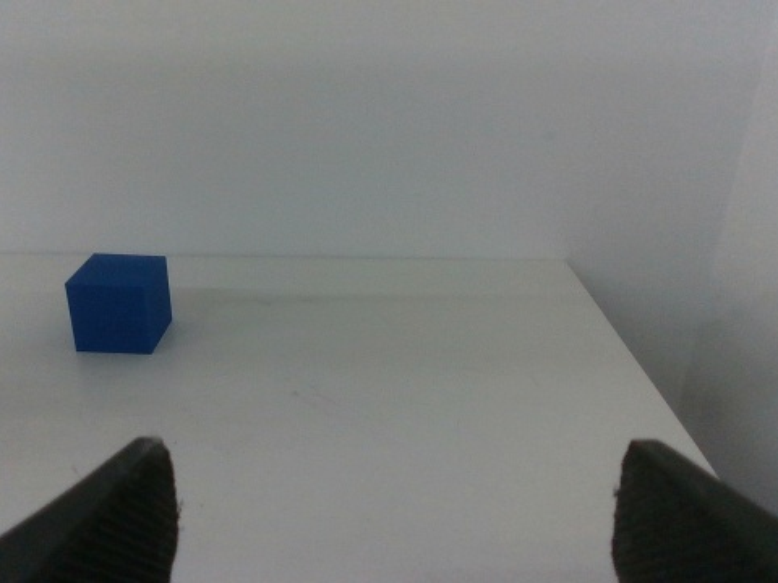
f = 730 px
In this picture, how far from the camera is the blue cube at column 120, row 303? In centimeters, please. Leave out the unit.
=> 48.1
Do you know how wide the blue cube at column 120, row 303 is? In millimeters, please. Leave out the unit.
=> 70
